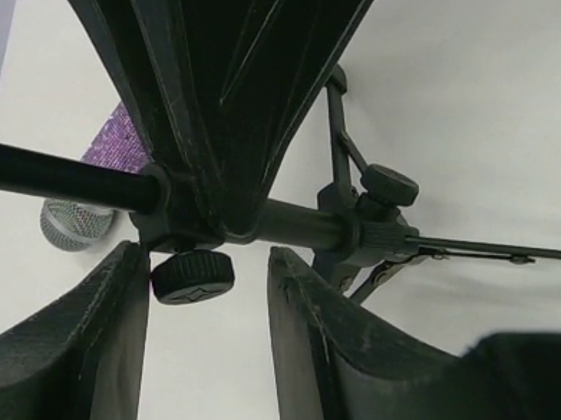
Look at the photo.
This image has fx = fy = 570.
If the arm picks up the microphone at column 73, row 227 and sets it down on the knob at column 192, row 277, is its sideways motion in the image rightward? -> Yes
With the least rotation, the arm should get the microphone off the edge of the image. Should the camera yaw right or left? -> Right
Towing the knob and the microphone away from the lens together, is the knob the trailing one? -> Yes
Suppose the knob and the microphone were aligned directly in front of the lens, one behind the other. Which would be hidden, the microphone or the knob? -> The microphone
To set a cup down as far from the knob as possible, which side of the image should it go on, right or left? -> Right
